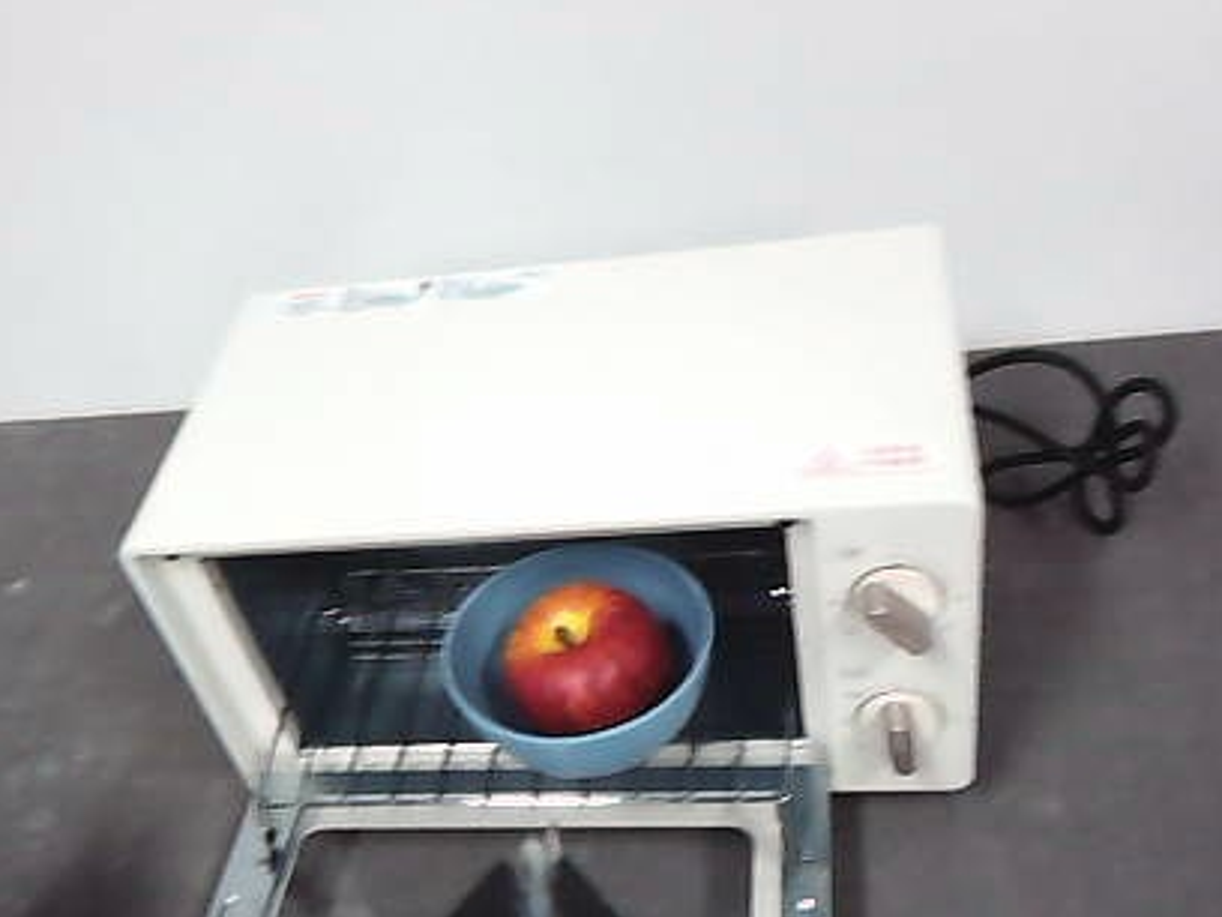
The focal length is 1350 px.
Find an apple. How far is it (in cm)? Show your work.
Position in the image: (585, 657)
Edges: (516, 705), (655, 611)
Apparent span = √((655 − 516)² + (705 − 611)²) = 168 px
True span ≈ 7.2 cm
Depth = focal length × true span ÷ apparent span = 1350 × 7.2 ÷ 168 = 57.9 cm
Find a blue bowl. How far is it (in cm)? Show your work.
Position in the image: (651, 576)
Edges: (469, 597), (694, 709)
Apparent span = √((694 − 469)² + (709 − 597)²) = 251 px
True span ≈ 11.2 cm
Depth = focal length × true span ÷ apparent span = 1350 × 11.2 ÷ 251 = 60.2 cm
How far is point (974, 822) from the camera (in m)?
0.648
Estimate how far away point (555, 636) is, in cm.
57.6
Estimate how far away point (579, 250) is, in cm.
89.8
